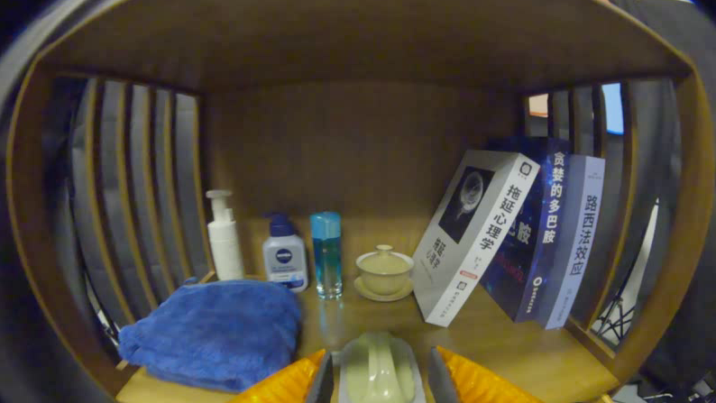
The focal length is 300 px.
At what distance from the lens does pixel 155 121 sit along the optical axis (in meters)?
0.30

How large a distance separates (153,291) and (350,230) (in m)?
0.31

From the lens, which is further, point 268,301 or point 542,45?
point 268,301

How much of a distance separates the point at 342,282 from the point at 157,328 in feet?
0.97

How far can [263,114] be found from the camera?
43.4 cm

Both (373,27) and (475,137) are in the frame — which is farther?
(475,137)

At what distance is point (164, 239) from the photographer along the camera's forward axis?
32.5cm

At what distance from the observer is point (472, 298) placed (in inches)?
15.23

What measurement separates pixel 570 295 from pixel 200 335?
0.41 meters

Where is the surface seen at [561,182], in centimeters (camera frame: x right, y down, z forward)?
(22.6, -3.3, 27.6)

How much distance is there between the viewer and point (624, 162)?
22.1 cm

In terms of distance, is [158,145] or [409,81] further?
[409,81]

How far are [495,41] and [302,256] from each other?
1.286 ft

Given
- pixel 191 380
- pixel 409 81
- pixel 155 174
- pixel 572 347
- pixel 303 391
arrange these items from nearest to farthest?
pixel 303 391
pixel 191 380
pixel 572 347
pixel 155 174
pixel 409 81

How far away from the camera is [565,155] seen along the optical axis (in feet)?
0.89

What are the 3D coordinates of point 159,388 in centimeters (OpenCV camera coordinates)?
(-21.2, 20.3, 18.7)

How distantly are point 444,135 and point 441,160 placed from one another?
45 mm

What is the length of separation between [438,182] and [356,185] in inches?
5.13

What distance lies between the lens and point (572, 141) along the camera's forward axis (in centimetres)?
29.3

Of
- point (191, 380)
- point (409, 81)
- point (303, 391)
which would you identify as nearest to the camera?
point (303, 391)

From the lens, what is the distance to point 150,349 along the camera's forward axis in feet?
0.63

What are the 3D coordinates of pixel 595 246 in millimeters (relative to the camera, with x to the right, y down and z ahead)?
(278, 49, 261)

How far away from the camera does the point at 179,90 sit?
338 mm
